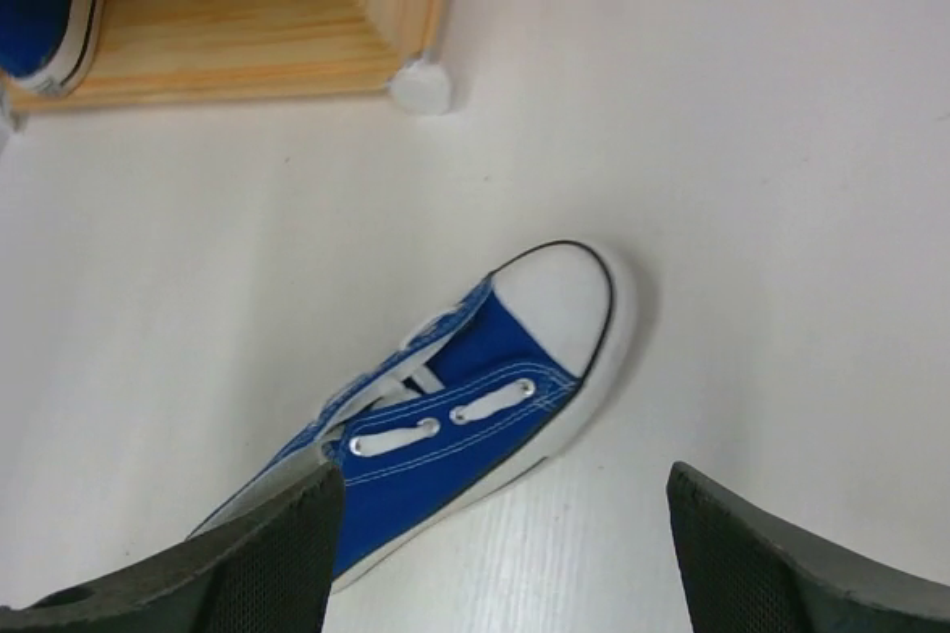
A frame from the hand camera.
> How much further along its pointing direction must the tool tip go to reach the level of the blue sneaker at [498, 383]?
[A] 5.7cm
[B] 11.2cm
[B] 11.2cm
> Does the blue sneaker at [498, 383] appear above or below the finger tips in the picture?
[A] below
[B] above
[B] above
